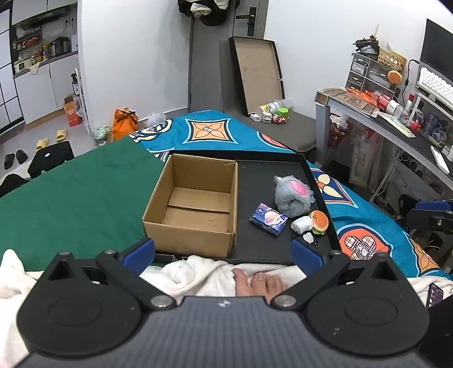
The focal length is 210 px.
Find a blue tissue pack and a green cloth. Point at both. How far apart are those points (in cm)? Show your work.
Blue tissue pack: pixel (265, 216), depth ≈ 45.9 cm
Green cloth: pixel (85, 207), depth ≈ 46.6 cm
Offset across the image ≈ 45.3 cm
Depth offset = 46.6 - 45.9 = 0.7 cm
Distance = sqrt(offset across the image^2 + depth offset^2) = sqrt(45.3^2 + 0.7^2) = 45.3 cm
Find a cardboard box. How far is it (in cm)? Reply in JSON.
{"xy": [191, 212], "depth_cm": 46.8}
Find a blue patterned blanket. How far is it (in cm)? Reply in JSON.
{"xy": [365, 231], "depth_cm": 46.1}
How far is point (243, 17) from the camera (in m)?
1.023
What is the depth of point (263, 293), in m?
0.336
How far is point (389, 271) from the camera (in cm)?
6.6
